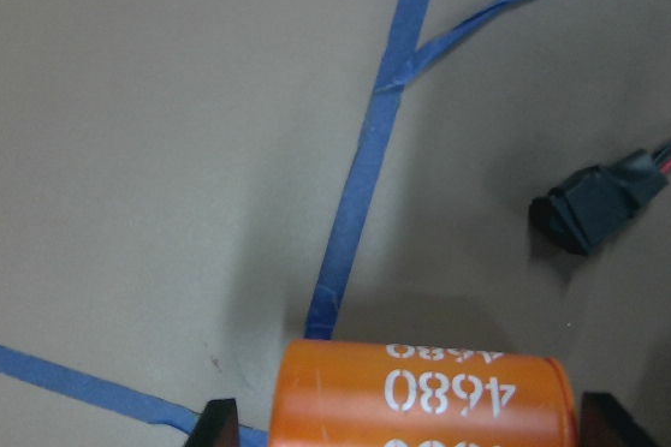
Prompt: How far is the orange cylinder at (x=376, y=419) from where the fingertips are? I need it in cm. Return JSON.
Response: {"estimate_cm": 2.2}

